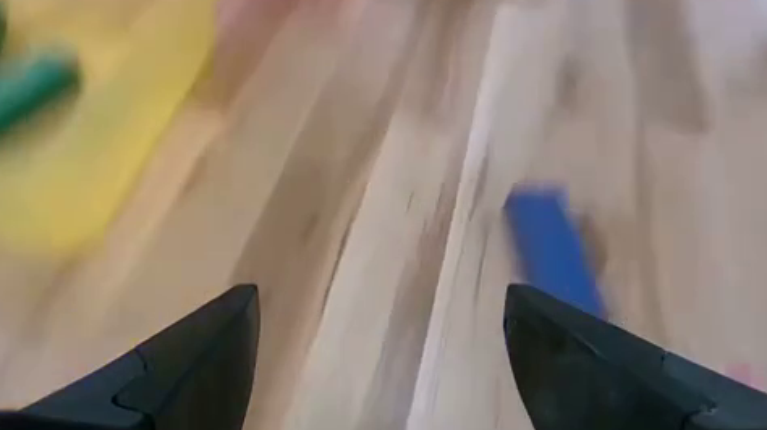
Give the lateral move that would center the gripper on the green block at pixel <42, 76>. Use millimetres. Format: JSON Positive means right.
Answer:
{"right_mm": -171}
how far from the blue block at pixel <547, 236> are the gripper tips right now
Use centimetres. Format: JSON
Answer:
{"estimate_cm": 14.9}
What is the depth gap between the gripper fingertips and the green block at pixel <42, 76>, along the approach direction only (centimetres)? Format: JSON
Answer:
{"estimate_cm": 19.2}
